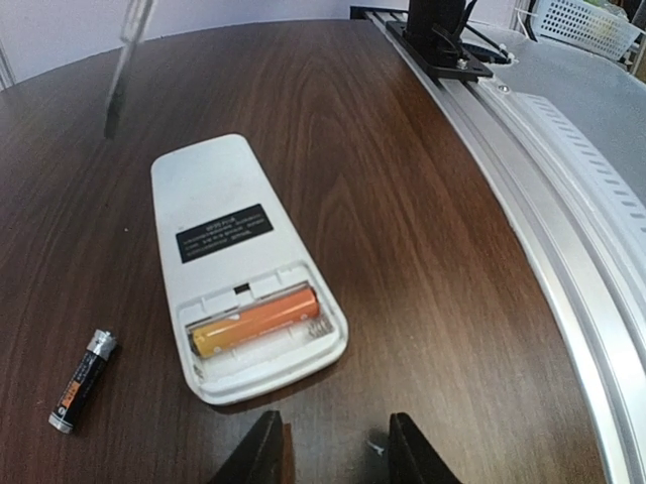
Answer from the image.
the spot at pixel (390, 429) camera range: 9 cm
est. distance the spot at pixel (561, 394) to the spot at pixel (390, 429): 7 cm
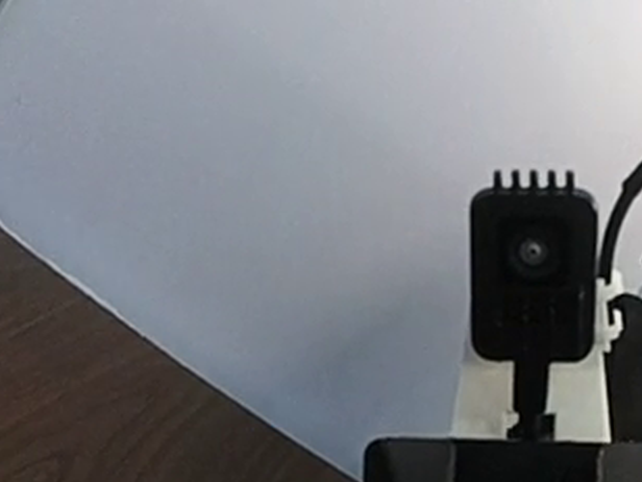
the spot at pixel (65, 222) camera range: 79 cm
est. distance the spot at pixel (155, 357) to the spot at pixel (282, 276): 16 cm
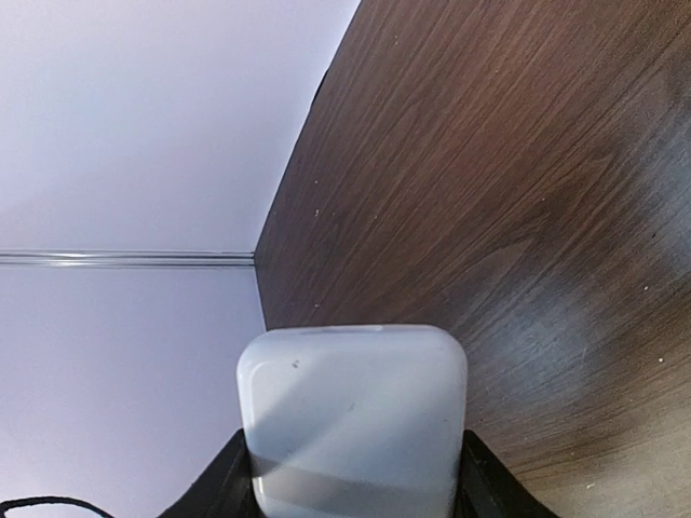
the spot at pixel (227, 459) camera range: 7 cm
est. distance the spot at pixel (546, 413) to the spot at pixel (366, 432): 21 cm
